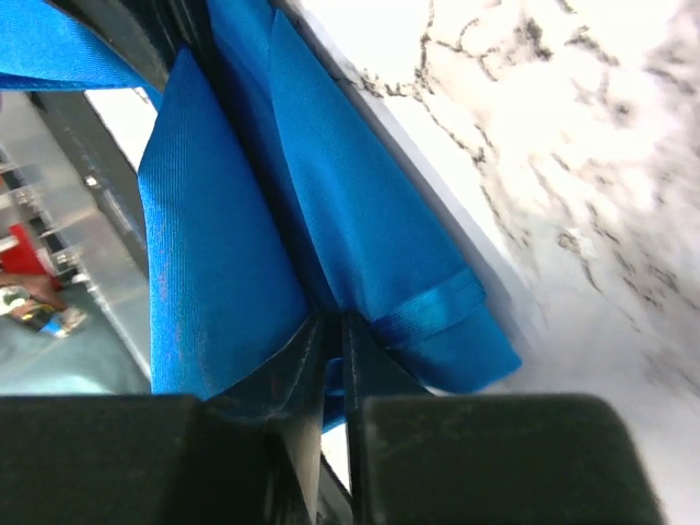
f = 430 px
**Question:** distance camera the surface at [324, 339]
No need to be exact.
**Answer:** Looks like 133 millimetres.

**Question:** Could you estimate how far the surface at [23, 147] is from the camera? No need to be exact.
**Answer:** Its depth is about 500 millimetres.

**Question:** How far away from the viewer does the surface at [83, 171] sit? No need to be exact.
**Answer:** Looks like 337 millimetres.

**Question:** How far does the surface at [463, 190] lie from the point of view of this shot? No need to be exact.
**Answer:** I'd estimate 96 millimetres.

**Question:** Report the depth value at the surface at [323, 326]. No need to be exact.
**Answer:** It's 134 millimetres away.

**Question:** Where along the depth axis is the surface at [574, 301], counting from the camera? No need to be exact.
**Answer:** Somewhere near 89 millimetres.

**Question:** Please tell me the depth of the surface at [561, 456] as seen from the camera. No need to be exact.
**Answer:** I'd estimate 31 millimetres.

